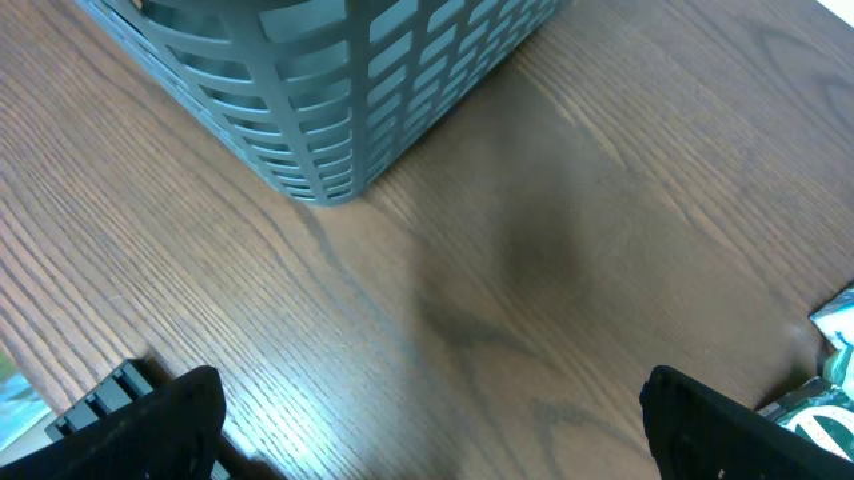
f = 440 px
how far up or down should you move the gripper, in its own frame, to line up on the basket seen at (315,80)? 2.2 inches up
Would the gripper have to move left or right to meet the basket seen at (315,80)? left
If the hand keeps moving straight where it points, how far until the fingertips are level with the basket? ~3.8 inches
